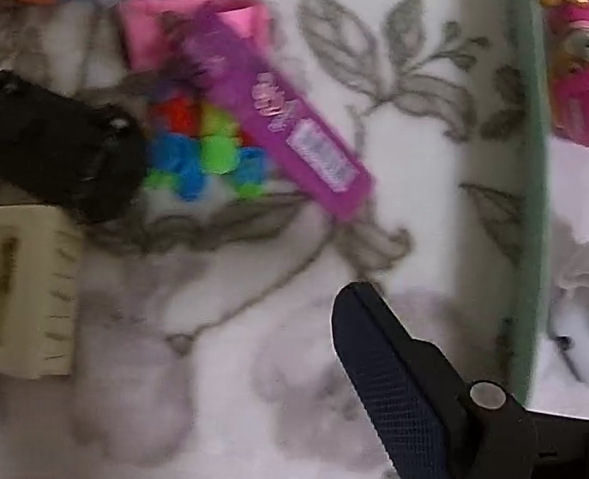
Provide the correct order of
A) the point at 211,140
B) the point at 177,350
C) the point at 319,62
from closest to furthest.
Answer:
the point at 211,140 < the point at 177,350 < the point at 319,62

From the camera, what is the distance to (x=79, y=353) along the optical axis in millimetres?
159

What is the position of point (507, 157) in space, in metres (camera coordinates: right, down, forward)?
(0.080, -0.026, 0.183)

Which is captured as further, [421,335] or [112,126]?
[421,335]

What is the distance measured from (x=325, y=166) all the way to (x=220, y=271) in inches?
1.84

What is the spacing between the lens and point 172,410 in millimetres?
158

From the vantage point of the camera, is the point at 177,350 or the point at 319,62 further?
the point at 319,62

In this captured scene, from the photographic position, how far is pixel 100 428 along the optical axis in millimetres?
154

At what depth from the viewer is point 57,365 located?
5.64 inches

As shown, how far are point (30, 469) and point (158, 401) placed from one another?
0.050 meters

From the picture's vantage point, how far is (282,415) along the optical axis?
161 mm

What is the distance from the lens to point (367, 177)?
0.170 meters

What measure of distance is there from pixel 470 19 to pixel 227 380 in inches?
6.41

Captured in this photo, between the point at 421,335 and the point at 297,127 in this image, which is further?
the point at 421,335

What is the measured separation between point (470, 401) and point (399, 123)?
0.391 ft

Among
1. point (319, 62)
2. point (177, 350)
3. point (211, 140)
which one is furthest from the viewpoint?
point (319, 62)

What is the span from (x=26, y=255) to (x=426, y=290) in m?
0.125

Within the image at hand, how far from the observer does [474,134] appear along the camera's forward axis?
184 millimetres

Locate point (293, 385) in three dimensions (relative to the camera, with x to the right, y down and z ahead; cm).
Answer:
(0.2, 4.6, 16.3)

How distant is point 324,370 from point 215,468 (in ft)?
0.149

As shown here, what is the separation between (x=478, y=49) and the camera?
0.628ft

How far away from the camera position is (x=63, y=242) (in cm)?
14.5

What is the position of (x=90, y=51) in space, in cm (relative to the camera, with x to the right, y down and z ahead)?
(-7.6, -7.1, 18.0)
